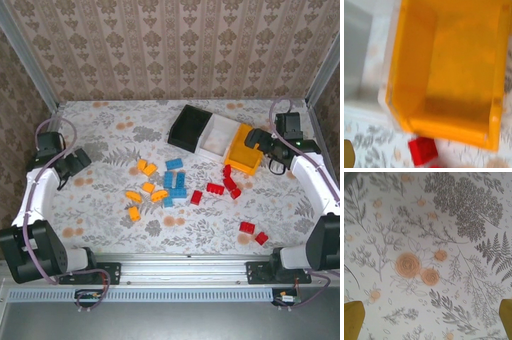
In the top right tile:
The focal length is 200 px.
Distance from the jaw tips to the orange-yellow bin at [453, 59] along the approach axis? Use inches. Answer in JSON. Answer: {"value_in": 7.4}
